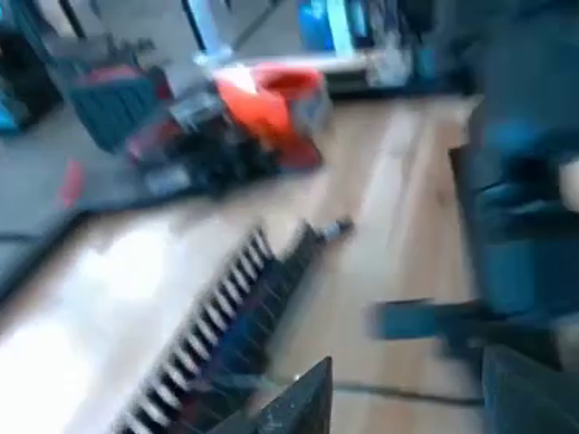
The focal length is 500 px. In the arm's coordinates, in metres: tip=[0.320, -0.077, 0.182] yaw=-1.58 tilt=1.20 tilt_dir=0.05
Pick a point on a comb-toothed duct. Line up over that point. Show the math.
Comb-toothed duct: at (214, 335)
Spot straight below the gripper: below the picture
Gap right in the picture ≈ -0.145 m
Gap up in the picture ≈ 0.180 m
Picture right, in the arm's axes = (cos(yaw), sin(yaw)) = (cos(-1.58), sin(-1.58)) = (-0.009, -1.000)
Picture up, in the arm's axes = (-sin(yaw), cos(yaw)) = (1.000, -0.009)
Move = gap right × picture right + gap up × picture up = -0.145 × (-0.009, -1.000) + 0.180 × (1.000, -0.009) = (0.181, 0.143) m
New position = tip + move = (0.320, -0.077) + (0.181, 0.143) = (0.501, 0.066) m
Distance to move = √(0.181² + 0.143²) = 0.231 m
Lined up before moving (within 0.02 m)? 0.231 ≥ 0.02, so no
